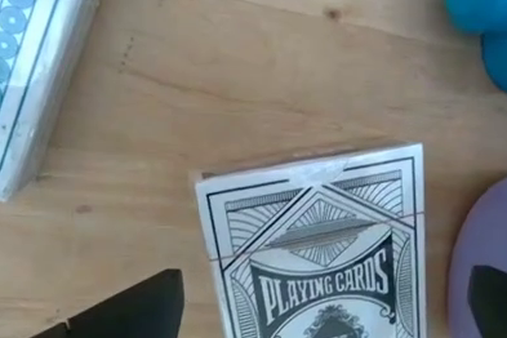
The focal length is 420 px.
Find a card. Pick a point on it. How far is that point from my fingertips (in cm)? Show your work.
Where the fingertips would meet: pixel (323, 281), depth ≈ 11.0 cm
Card: pixel (314, 222), depth ≈ 12.1 cm
Forward = object depth − fingertip depth = 12.1 − 11.0 = 1.1 cm
Right of the fingertips ≈ -0.2 cm
Down from the fingertips ≈ -1.5 cm
Straight-line distance = √(forward² + right² + down²) = √(1.1² + (-0.2)² + (-1.5)²) = 1.9 cm
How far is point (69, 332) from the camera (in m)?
0.07
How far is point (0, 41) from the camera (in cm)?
9.0
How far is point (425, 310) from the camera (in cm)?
13.8
